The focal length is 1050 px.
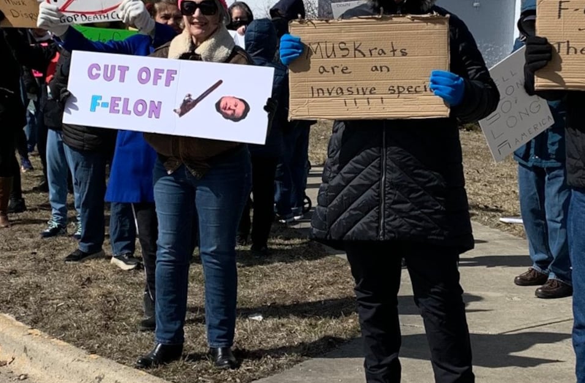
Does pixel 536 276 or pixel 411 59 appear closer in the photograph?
pixel 411 59

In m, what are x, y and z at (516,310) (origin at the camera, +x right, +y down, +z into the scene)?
(1.37, 0.73, 6.41)

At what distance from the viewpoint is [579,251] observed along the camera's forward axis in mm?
3848

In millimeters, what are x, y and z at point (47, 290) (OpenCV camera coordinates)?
(-1612, 649, 6992)

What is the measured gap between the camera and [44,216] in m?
10.2

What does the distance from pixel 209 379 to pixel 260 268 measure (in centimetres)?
259

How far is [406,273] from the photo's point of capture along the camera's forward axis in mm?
7579

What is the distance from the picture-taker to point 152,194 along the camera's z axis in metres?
5.93

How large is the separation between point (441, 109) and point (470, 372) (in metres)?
1.07

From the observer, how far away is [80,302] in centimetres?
664

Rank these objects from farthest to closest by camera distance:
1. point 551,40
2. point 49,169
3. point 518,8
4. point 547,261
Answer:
point 518,8 → point 49,169 → point 547,261 → point 551,40

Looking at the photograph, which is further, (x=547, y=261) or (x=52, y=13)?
(x=547, y=261)

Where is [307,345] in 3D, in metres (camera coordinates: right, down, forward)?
(0.08, 0.83, 5.65)

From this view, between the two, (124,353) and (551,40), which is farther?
(124,353)

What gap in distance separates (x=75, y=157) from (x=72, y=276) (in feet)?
3.16

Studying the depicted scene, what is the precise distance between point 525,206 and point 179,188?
110 inches

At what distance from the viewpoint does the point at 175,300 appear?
525 centimetres

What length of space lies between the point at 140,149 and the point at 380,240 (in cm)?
222

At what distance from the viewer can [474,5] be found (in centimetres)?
3268

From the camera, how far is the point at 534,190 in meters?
6.89

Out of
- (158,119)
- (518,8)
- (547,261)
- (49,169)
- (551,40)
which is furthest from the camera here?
(518,8)

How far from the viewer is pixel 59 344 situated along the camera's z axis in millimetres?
5682

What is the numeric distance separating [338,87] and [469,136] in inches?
561
